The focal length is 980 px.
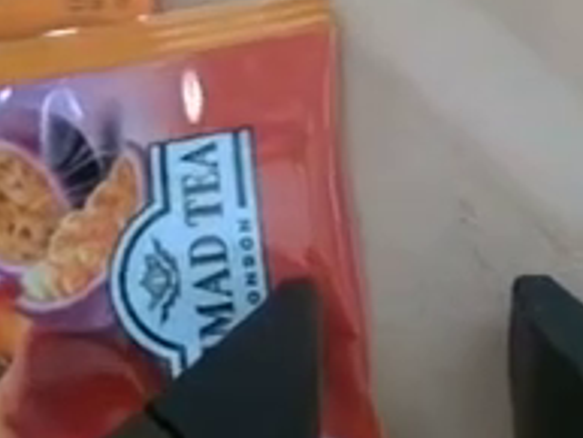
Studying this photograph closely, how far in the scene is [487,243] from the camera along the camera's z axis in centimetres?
10.7

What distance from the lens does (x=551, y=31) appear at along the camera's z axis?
0.352 feet

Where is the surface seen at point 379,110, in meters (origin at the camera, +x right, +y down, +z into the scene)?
(0.010, -0.012, 0.110)

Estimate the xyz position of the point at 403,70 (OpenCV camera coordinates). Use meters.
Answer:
(0.013, -0.017, 0.110)

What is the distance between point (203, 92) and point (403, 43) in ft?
0.07

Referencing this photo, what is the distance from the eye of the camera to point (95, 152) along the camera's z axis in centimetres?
11.0

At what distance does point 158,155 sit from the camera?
0.11m

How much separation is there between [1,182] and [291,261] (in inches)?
1.34

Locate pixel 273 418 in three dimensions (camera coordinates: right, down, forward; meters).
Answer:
(-0.001, 0.015, 0.076)

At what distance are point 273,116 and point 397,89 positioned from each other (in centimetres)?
1.4

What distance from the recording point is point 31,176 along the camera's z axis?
0.11 m

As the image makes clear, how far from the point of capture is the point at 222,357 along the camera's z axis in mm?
86

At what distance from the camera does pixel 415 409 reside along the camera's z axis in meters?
0.11

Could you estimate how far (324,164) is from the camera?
0.11 metres

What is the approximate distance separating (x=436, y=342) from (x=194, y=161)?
0.108 feet

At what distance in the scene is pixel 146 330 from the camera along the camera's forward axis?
10.7cm

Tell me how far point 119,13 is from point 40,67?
1.1cm
